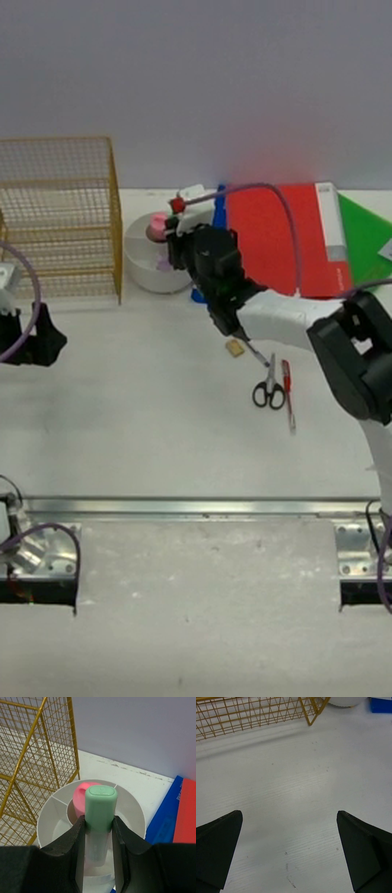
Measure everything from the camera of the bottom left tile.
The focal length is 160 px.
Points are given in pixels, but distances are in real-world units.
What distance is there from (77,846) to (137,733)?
323 mm

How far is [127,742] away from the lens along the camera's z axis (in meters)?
0.376

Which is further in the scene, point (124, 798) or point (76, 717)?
point (76, 717)

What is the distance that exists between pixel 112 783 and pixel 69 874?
0.205 meters

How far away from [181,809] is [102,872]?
0.227 m

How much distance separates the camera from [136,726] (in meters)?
0.337

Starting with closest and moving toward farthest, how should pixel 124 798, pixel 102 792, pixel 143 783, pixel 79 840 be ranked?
pixel 79 840 < pixel 102 792 < pixel 124 798 < pixel 143 783

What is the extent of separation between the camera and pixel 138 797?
35.7 cm

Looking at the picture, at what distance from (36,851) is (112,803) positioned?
82mm

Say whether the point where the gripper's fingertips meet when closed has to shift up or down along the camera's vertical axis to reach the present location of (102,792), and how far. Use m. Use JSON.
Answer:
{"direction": "up", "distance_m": 0.026}

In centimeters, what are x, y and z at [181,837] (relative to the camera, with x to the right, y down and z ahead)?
(15.4, 7.8, 28.9)

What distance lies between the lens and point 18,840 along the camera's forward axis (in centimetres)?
29.8

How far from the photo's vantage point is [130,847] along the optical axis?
7.7cm

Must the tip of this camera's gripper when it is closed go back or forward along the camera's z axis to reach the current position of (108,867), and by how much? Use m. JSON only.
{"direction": "forward", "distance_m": 0.042}

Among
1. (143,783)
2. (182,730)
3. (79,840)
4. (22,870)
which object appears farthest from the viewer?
(143,783)

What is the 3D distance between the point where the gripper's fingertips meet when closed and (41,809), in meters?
0.114

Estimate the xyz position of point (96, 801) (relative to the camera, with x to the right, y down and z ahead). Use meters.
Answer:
(-0.001, 0.005, 0.115)

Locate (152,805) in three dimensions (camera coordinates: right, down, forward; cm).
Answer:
(11.8, 2.3, 34.3)

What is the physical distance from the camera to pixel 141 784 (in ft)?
1.250

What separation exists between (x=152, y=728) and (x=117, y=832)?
0.294 meters

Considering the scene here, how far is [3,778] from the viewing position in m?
0.183

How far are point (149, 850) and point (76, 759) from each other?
1.009 feet

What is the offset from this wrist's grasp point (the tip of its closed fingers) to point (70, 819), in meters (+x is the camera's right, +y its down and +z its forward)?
(-0.032, 0.004, 0.039)

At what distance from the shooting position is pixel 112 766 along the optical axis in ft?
1.371

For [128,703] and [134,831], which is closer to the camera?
[134,831]

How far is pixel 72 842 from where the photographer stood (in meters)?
0.086

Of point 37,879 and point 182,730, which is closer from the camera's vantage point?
point 37,879
